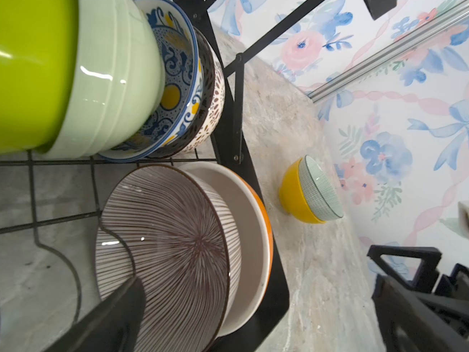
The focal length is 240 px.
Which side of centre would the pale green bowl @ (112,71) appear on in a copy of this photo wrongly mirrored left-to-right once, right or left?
right
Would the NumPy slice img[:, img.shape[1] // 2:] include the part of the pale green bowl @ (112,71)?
no
